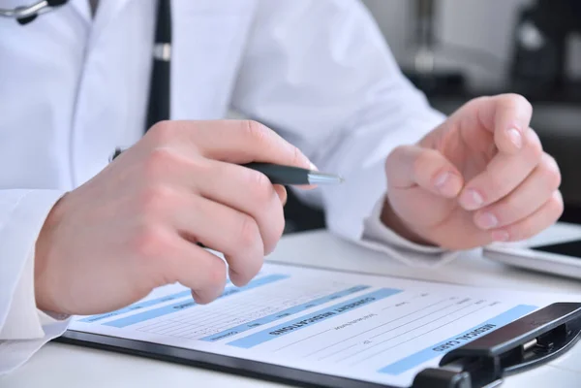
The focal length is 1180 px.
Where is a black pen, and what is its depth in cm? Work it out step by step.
Location: (286, 174)
Endpoints: (115, 152), (342, 181)
Apparent size = √((342 − 115)² + (181 − 152)²) = 229 px
Actual size ≈ 12.8 cm
Depth = focal length × actual size ÷ apparent size = 1180 × 12.8 ÷ 229 = 66.0 cm
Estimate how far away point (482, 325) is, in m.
0.69
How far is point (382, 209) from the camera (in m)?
0.99
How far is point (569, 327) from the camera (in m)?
0.68
